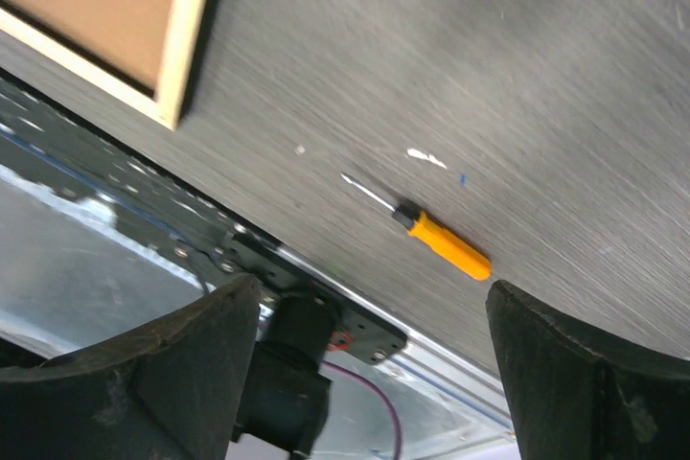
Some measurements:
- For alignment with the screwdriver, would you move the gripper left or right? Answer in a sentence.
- The screwdriver lies to the gripper's right.
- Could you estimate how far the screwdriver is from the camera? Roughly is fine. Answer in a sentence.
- By my estimate, the screwdriver is 0.29 m from the camera.
